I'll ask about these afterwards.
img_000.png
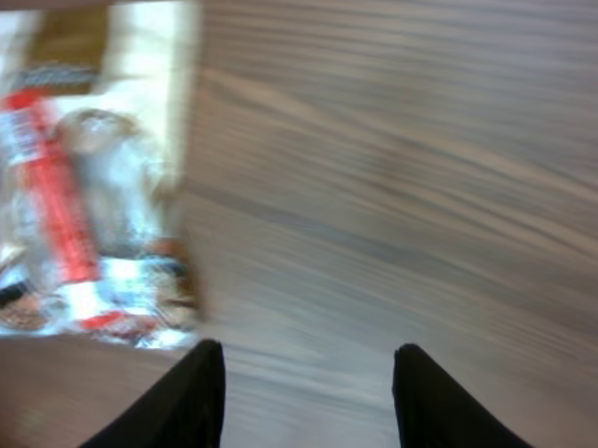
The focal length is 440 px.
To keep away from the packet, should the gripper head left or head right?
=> right
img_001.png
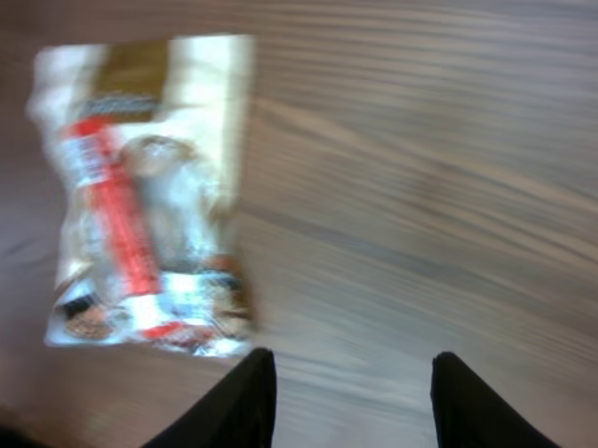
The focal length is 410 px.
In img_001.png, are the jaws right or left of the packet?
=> right
